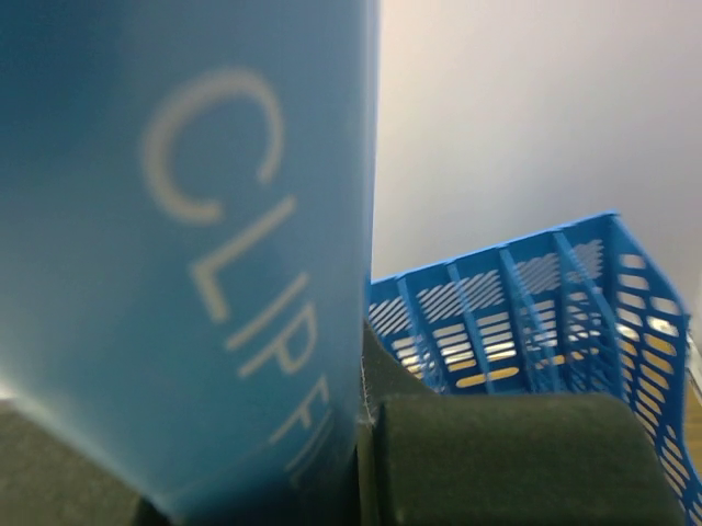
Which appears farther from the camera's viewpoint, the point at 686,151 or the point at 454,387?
the point at 454,387

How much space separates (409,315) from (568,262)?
0.155 meters

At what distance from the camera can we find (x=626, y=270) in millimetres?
395

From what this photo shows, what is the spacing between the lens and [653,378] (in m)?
0.415

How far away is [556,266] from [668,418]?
17.4 centimetres

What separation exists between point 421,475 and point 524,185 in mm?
486

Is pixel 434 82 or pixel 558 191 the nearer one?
pixel 434 82

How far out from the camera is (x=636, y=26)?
35.0 cm

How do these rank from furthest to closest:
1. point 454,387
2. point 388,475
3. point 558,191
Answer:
point 454,387 → point 558,191 → point 388,475

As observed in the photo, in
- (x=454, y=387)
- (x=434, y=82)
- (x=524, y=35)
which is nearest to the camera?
(x=524, y=35)

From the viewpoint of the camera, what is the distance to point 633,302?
0.405m

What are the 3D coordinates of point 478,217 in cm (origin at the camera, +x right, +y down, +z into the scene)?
(14.7, -5.6, 50.7)

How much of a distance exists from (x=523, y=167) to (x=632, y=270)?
146 mm

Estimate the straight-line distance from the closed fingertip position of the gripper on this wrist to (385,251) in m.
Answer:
0.416

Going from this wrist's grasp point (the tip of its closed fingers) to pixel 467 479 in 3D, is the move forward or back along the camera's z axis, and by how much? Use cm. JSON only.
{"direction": "back", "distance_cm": 11.8}

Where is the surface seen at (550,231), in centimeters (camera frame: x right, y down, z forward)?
(18.5, -3.2, 40.5)

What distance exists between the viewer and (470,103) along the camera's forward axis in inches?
16.04

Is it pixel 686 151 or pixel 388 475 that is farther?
pixel 686 151

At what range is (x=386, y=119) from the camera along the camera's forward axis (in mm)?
427

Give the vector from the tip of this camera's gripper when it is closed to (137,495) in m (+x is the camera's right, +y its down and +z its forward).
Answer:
(-0.010, -0.003, -0.118)

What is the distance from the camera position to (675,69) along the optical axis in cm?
37.0

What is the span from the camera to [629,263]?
0.387 meters

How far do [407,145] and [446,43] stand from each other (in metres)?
0.103

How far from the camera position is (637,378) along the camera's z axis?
45.7 cm

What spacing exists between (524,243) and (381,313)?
0.546 feet

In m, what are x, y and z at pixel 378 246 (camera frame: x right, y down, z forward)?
(0.032, -0.025, 0.554)

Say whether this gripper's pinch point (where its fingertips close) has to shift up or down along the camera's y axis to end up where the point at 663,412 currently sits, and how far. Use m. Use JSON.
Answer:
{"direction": "down", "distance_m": 0.124}
